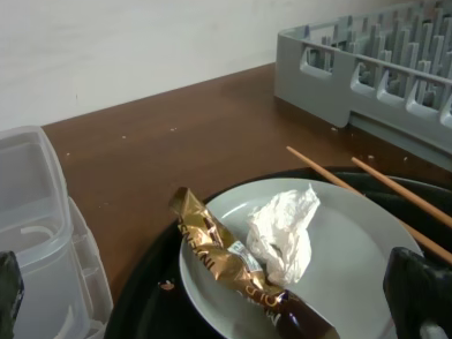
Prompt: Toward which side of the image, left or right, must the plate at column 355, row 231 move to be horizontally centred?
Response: left

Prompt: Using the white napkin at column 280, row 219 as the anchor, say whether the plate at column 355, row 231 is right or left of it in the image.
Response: right

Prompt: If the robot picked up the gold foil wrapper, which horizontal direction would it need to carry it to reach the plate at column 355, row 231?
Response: right

